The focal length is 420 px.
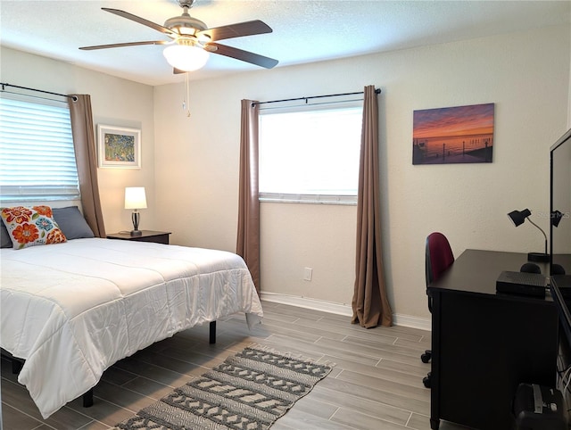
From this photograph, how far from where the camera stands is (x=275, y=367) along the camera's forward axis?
2922mm

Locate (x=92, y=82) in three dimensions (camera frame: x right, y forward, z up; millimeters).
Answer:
(-2097, 4535, 1438)

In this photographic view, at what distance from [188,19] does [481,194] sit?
2.60m

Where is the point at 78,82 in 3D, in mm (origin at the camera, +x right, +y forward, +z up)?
(-2178, 4406, 1397)

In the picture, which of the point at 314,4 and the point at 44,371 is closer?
the point at 44,371

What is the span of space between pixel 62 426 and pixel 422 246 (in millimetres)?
2959

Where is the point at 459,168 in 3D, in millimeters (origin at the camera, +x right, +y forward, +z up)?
(1473, 3527, 395)

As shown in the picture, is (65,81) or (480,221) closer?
(480,221)

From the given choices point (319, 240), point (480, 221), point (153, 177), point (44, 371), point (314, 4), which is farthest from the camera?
point (153, 177)

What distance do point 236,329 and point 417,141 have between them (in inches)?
90.4

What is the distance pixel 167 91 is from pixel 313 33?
2518 millimetres

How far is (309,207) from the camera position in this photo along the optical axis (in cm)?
430

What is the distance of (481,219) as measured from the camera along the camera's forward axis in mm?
3467

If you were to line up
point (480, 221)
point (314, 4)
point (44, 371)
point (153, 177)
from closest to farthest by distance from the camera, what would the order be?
1. point (44, 371)
2. point (314, 4)
3. point (480, 221)
4. point (153, 177)

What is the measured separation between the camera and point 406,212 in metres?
3.78

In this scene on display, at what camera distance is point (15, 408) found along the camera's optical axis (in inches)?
93.4

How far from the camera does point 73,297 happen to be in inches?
85.7

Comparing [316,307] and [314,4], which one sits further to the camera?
[316,307]

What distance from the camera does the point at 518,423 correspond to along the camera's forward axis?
5.68 ft

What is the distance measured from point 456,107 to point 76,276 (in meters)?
3.13

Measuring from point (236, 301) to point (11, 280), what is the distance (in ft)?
4.94

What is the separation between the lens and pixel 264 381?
272 cm

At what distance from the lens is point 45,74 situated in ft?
13.5
